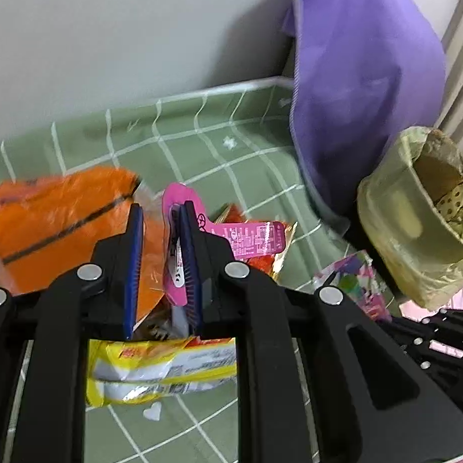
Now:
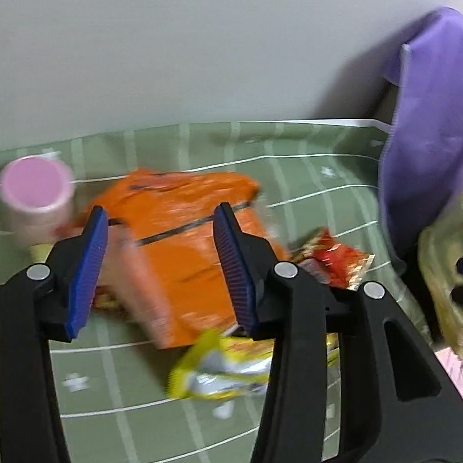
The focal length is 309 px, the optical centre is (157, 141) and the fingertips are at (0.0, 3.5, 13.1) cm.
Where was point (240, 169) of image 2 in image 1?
[122, 160]
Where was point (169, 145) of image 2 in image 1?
[44, 149]
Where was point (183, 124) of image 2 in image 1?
[53, 124]
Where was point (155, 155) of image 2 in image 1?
[33, 162]
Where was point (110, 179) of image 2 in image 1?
out of view
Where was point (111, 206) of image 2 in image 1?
out of view
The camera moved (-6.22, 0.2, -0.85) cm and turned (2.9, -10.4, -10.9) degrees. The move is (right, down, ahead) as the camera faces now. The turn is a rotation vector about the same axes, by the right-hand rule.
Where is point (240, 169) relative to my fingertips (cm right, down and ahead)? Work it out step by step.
Same point in image 1: (122, 160)
Lens distortion: small
Without the rotation = (122, 160) rotated by (-2.9, 10.4, 10.9) degrees = (173, 174)
Parallax in x = 173 - 240 = -67 px
Pixels from centre = 173 - 157 = 16 px
Depth = (focal length * move right - pixels from centre * move ahead) / parallax = (309 * (-6.22) - 16 * (-0.85)) / (-67) = (-1921.98 - (-13.6)) / (-67) = -1908.38 / (-67) = 28.5 cm
Right of the camera ~ 7.9 cm
Down from the camera ~ 2.7 cm
From the fingertips = (right, down, depth) - fingertips = (7.9, 2.7, 28.5) - (0.0, 3.5, 13.1) = (7.9, -0.8, 15.4) cm
If I closed now, would that point be between the fingertips? no
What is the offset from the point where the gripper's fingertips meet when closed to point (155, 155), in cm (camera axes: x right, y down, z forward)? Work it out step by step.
Same point in image 1: (33, 162)
Lens distortion: too large to triangulate
Depth by eye ~ 27.3 cm
Right of the camera = (x - centre x) * depth / focal length = (155 - 157) * 27.3 / 309 = -0.2 cm
Down from the camera = (y - centre y) * depth / focal length = (155 - 141) * 27.3 / 309 = 1.2 cm
From the fingertips = (right, down, depth) - fingertips = (-0.2, 1.2, 27.3) - (0.0, 3.5, 13.1) = (-0.2, -2.3, 14.2) cm
If I closed now, would that point be between the fingertips? no
